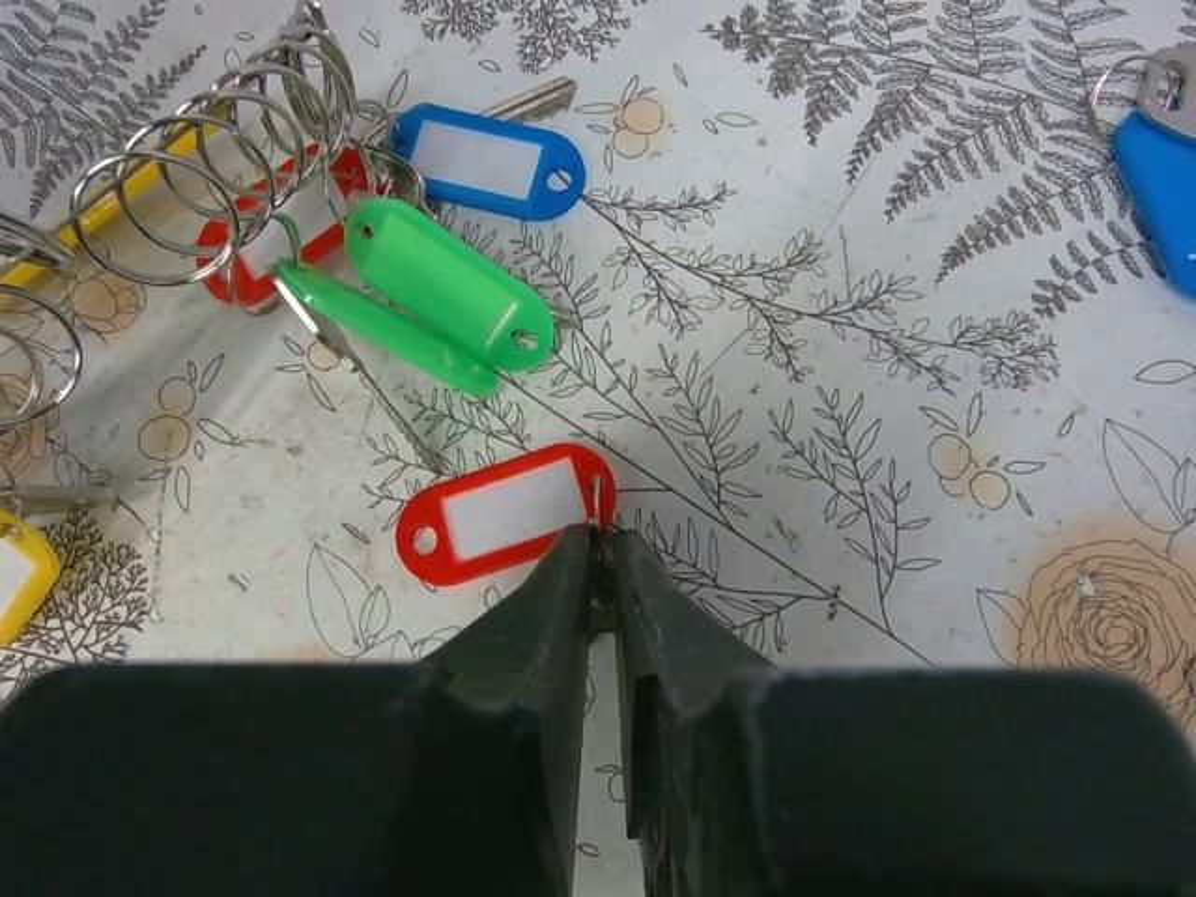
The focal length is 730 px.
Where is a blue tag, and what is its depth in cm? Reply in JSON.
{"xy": [499, 167], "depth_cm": 17.3}
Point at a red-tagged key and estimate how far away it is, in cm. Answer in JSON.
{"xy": [488, 522], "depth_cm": 15.6}
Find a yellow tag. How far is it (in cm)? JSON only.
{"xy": [30, 569], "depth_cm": 14.1}
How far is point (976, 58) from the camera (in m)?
0.17
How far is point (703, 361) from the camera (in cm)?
16.0
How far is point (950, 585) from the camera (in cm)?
14.8
